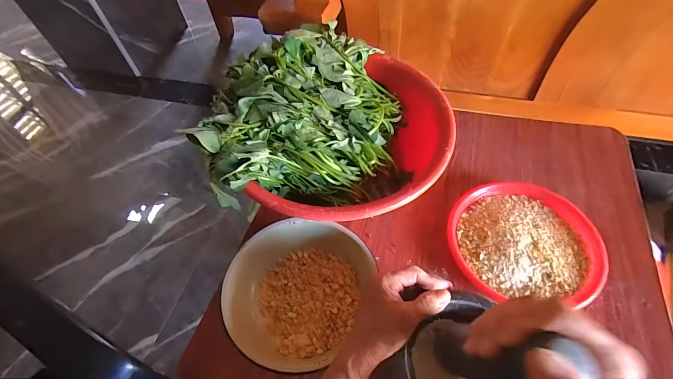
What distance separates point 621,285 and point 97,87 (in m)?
1.714

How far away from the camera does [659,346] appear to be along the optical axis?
40.0 centimetres

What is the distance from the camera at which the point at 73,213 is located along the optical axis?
3.277 ft

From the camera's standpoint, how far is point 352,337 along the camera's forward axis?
1.063ft

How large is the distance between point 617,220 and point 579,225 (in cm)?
7.3

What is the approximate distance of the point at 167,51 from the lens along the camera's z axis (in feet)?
5.228

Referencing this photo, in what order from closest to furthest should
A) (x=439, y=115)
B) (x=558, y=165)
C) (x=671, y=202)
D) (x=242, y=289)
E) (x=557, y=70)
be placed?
(x=242, y=289) → (x=439, y=115) → (x=558, y=165) → (x=557, y=70) → (x=671, y=202)

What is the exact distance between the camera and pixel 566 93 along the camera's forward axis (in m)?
0.789

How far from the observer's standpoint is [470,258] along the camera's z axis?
0.466 meters

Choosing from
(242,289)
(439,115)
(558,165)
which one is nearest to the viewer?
(242,289)

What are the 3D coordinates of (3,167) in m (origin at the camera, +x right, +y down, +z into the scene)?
(-1.100, -0.073, 1.099)

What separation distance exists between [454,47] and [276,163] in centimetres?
57.2

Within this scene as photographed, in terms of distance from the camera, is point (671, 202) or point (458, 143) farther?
point (671, 202)

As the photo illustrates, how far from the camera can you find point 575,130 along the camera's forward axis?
2.001 feet

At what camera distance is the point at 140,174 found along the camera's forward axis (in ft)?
3.692

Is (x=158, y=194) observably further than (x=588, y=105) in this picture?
Yes

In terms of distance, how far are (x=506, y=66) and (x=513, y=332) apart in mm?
777

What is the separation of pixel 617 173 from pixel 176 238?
3.454 ft

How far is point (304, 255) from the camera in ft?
1.576

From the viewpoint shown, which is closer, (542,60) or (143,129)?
(542,60)

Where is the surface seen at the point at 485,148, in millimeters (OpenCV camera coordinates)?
(268, -74, 598)

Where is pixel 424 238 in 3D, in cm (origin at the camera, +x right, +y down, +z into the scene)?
(13.4, 7.4, 50.4)

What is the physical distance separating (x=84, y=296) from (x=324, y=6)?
908 millimetres
